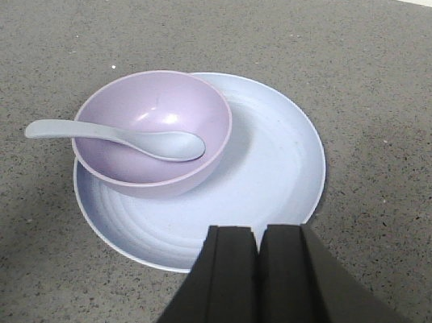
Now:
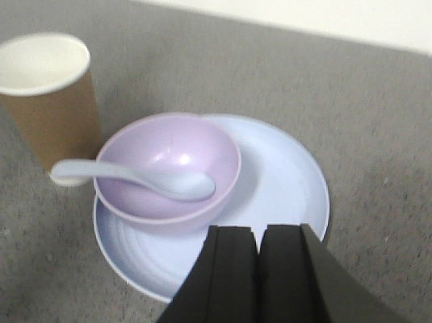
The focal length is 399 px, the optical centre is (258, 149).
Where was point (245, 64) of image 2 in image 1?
[238, 17]
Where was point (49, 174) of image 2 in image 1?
[25, 134]
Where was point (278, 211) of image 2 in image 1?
[272, 173]
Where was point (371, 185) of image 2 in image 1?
[370, 146]
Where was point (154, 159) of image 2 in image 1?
[139, 119]
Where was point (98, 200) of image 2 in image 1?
[78, 162]
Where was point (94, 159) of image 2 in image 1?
[72, 118]
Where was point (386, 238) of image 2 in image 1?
[384, 201]
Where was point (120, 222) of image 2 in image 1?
[103, 185]
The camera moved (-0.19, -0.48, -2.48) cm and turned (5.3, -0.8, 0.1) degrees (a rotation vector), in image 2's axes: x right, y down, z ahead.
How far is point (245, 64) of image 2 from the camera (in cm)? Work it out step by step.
Same point in image 1: (238, 17)
Lens distortion: small
Corrected for the turn = (238, 17) rotated by (-5.3, 0.8, -0.1) degrees = (244, 57)
Parallax in y = 57 - 64 = -7 px, too small to triangulate
Depth by eye ≈ 60.2 cm
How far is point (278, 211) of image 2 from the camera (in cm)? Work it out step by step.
Same point in image 1: (272, 173)
Lens distortion: small
Corrected for the turn = (272, 173) rotated by (-5.3, 0.8, -0.1) degrees = (278, 210)
Parallax in y = 210 - 211 = -1 px, too small to triangulate
Depth by eye ≈ 40.5 cm
